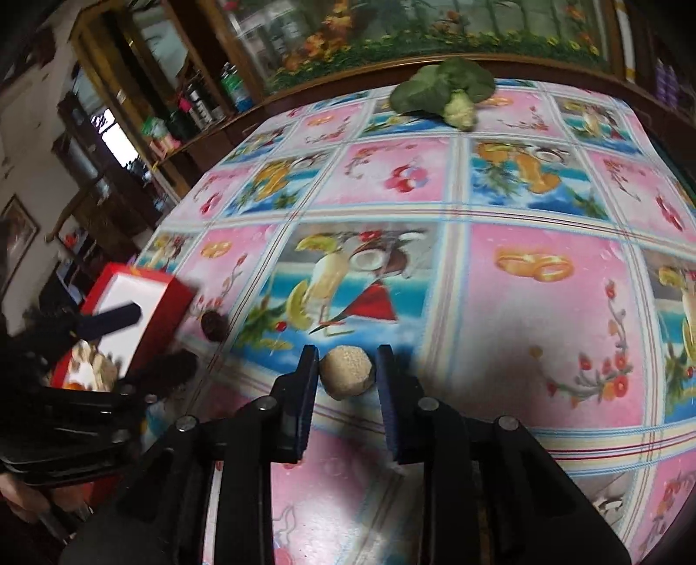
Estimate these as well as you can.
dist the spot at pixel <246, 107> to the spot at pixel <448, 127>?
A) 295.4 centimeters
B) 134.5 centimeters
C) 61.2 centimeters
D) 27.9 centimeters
B
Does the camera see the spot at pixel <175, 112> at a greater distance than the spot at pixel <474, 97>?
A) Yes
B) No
A
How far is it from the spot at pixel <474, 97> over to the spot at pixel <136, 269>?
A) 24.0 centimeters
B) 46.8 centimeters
B
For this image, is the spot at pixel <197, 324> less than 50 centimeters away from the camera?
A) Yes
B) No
A
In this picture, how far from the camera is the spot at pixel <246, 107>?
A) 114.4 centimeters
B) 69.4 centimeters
A
